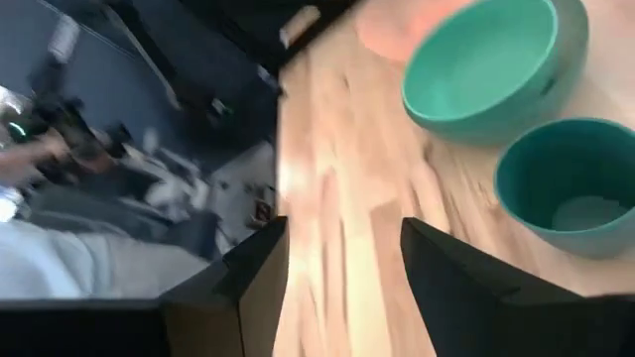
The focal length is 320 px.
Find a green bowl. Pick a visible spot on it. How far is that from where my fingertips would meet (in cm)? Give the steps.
Where the fingertips would meet: pixel (348, 233), depth ~ 10.9 cm
Green bowl: pixel (481, 67), depth ~ 35.6 cm
Ahead = object depth - fingertip depth = 35.6 - 10.9 = 24.7 cm
Right of the fingertips ~ 17.3 cm
Down from the fingertips ~ -14.3 cm
Distance = sqrt(ahead**2 + right**2 + down**2) = sqrt(24.7**2 + 17.3**2 + (-14.3)**2) = 33.4 cm
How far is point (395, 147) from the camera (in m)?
0.415
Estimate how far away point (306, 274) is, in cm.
43.6
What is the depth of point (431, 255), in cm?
8.3
